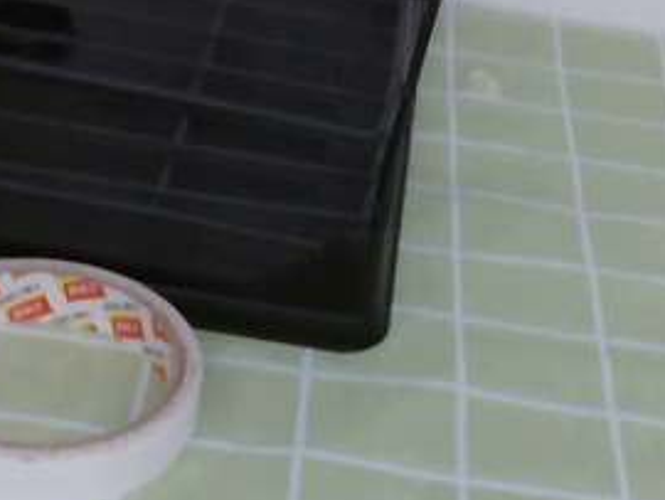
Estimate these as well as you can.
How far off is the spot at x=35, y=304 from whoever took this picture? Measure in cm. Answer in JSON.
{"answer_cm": 42.9}
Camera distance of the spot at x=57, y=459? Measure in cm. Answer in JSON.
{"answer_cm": 36.4}
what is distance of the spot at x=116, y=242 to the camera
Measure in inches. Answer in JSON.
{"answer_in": 17.3}
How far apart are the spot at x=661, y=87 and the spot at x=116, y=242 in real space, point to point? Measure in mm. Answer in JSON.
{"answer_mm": 270}
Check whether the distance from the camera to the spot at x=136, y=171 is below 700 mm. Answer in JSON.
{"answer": true}
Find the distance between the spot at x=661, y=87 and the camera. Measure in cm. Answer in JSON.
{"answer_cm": 61.5}
